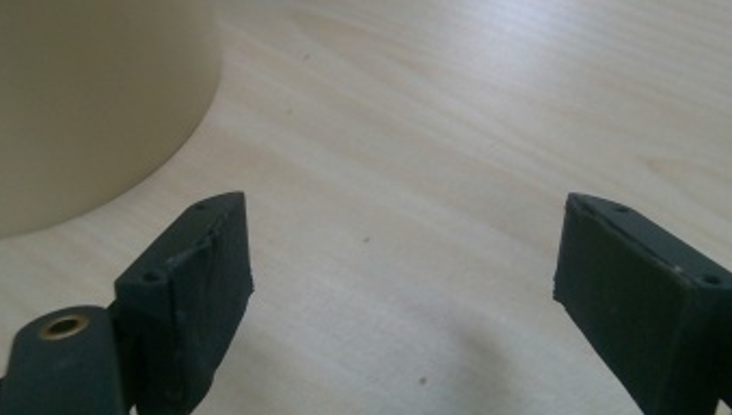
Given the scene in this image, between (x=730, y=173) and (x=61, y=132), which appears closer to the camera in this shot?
(x=61, y=132)

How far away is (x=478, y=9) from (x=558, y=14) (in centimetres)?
3.5

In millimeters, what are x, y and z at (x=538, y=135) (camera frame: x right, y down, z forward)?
(61, -25, 164)

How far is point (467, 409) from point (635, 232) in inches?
2.57

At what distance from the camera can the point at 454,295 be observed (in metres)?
0.13

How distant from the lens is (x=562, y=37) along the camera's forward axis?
0.19 meters

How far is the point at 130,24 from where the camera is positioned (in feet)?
0.37

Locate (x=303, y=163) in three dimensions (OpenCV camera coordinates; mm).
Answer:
(-20, -15, 153)

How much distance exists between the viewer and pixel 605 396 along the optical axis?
123mm

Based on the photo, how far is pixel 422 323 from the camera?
0.426 feet

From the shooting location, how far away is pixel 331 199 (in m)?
0.15

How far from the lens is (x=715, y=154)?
0.539 feet

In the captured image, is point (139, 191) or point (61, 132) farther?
point (139, 191)

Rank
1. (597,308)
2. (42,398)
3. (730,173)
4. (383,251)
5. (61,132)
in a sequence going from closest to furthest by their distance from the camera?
1. (42,398)
2. (597,308)
3. (61,132)
4. (383,251)
5. (730,173)

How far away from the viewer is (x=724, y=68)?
0.611ft

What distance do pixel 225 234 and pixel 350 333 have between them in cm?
5.6

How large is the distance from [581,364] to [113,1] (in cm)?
14.9

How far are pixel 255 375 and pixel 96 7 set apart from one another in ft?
0.31

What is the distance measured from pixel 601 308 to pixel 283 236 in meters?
0.09

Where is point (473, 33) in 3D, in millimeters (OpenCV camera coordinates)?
(44, -71, 188)

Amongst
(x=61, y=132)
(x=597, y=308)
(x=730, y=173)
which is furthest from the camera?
(x=730, y=173)

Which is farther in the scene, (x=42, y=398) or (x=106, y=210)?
(x=106, y=210)

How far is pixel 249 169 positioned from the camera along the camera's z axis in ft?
0.49
